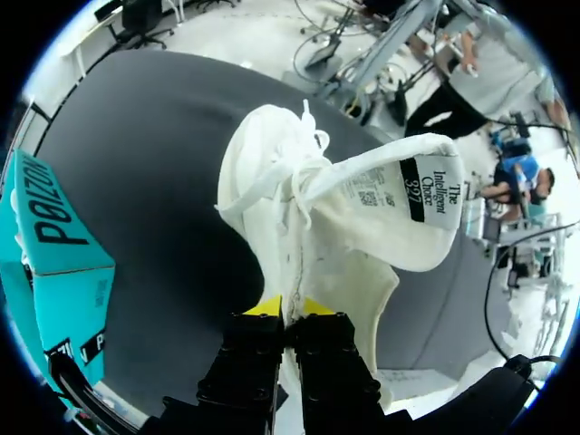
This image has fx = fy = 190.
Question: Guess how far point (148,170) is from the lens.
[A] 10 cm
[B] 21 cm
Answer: [B]

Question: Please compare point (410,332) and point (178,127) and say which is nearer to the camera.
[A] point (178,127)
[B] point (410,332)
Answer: [A]

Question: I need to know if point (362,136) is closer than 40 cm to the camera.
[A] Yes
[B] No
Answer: [A]

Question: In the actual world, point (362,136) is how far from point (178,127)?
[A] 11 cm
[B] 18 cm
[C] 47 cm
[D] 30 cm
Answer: [D]

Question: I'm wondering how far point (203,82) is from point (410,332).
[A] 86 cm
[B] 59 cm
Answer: [B]

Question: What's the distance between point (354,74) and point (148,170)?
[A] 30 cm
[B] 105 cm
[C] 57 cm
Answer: [B]

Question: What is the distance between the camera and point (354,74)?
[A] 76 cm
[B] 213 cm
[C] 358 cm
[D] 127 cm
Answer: [A]

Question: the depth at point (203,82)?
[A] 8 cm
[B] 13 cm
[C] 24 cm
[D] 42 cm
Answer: [C]

